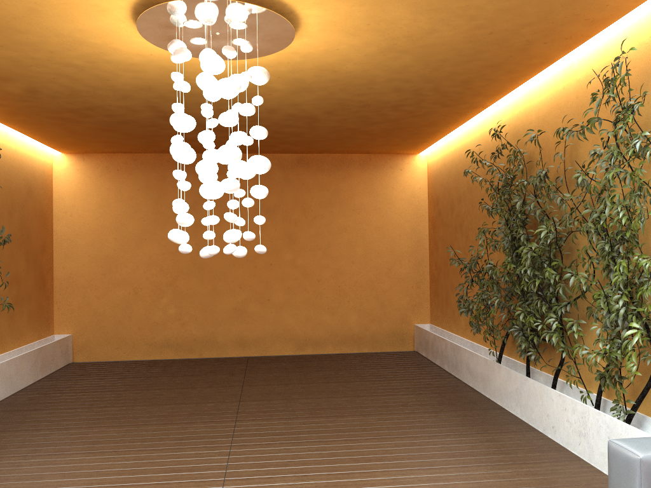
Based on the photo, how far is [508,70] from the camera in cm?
471

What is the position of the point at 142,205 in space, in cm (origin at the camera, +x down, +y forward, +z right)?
(-56, 820, -267)

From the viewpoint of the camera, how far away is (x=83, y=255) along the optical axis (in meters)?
8.10

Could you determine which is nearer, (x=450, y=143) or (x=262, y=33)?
(x=262, y=33)

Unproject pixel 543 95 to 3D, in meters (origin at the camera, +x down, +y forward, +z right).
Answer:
(-1.31, 4.98, 1.93)

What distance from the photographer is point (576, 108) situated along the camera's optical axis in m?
4.45

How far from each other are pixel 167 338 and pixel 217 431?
12.3ft

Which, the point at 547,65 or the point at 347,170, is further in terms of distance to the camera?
the point at 347,170

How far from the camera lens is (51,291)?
26.1 feet

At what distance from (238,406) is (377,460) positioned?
1921 mm

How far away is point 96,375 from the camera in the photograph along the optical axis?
278 inches

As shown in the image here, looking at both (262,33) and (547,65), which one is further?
(547,65)

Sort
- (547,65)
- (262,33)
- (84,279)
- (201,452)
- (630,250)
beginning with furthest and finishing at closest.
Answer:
1. (84,279)
2. (547,65)
3. (201,452)
4. (262,33)
5. (630,250)

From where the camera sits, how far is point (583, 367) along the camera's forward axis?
4405 mm

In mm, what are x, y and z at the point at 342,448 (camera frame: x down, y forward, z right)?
(1552, 4280, 133)

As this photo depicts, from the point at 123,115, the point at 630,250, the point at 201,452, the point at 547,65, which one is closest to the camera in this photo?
the point at 630,250

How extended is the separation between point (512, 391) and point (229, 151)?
3.46 m

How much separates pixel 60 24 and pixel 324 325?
573cm

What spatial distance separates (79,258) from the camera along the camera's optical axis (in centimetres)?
810

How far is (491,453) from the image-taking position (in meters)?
4.12

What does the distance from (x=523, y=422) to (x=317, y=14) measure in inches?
145

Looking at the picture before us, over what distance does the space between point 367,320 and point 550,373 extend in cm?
381

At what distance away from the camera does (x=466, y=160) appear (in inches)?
272
